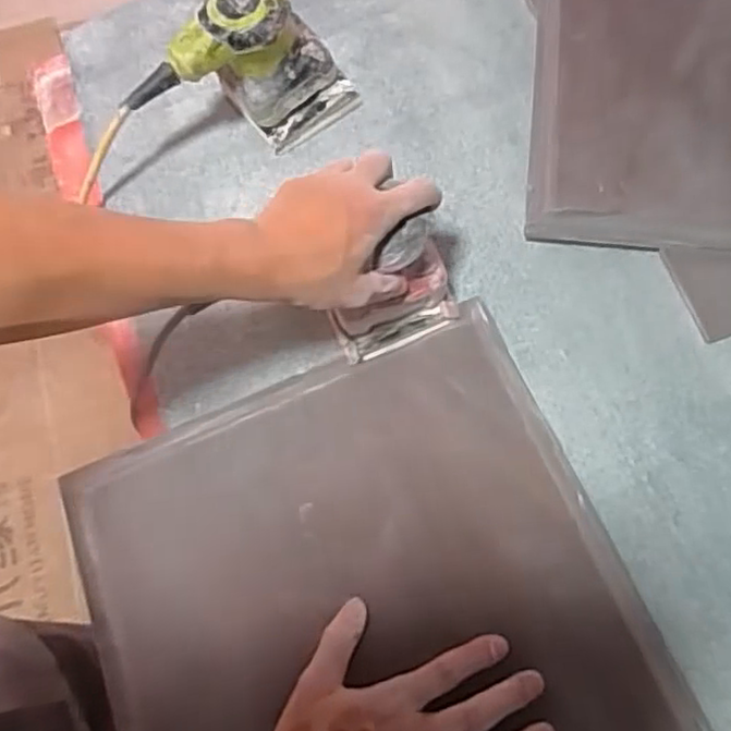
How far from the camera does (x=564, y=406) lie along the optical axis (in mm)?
588

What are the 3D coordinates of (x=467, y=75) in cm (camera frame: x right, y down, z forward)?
(10.5, -29.9, 70.3)

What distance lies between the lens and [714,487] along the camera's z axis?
55.5 centimetres

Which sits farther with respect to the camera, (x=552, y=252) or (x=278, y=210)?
(x=552, y=252)

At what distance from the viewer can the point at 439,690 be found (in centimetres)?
50.8

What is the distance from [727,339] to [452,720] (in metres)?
0.37

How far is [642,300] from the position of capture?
0.60m

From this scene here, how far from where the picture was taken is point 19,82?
1.83 m

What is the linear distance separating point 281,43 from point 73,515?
431 millimetres

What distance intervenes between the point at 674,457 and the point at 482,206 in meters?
0.28

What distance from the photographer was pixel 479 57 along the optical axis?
71.4 cm

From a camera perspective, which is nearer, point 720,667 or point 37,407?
point 720,667

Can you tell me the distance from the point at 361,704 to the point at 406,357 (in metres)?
0.25

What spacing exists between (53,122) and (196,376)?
0.34m

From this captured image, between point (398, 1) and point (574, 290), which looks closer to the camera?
point (574, 290)

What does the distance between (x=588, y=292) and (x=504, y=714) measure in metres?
0.34

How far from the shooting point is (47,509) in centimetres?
140.0

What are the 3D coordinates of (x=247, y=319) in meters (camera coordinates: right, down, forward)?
(-0.102, -0.042, 0.639)

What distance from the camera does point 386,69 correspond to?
2.349ft

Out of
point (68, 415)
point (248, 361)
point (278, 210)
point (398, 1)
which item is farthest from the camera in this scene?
point (68, 415)

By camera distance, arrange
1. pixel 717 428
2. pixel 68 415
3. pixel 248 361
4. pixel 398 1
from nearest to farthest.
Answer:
pixel 717 428 → pixel 248 361 → pixel 398 1 → pixel 68 415

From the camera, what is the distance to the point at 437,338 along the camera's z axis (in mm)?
602

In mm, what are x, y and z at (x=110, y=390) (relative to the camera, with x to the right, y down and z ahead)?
(-515, 45, 1520)
